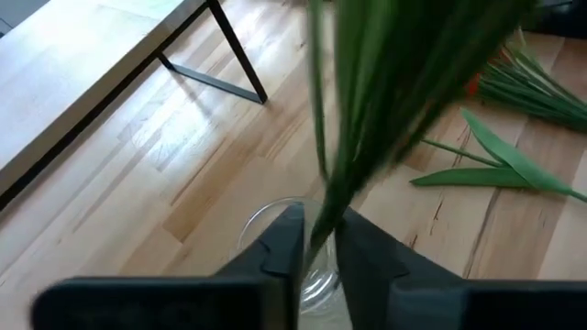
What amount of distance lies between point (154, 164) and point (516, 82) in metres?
0.390

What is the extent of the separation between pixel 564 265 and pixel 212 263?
0.275m

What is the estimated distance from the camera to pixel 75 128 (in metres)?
0.215

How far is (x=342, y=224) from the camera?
0.091 meters

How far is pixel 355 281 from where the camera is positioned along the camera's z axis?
0.260 ft

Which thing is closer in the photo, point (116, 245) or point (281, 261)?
point (281, 261)

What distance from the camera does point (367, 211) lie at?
0.859ft

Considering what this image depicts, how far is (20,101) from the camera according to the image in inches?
8.87

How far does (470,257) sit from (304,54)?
0.982ft

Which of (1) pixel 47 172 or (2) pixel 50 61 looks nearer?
(2) pixel 50 61

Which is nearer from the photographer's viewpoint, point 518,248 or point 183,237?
point 518,248

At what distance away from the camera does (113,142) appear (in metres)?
0.403

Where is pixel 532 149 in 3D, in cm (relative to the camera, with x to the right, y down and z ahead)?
(20.1, -1.5, 25.0)

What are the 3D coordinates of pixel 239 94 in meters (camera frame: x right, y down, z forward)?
(-0.071, -0.093, 0.380)

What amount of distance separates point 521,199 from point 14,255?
20.82 inches

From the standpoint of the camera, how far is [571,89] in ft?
0.878

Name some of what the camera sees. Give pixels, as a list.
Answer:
- green stem (367,137)

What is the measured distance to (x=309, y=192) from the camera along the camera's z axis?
0.940 ft
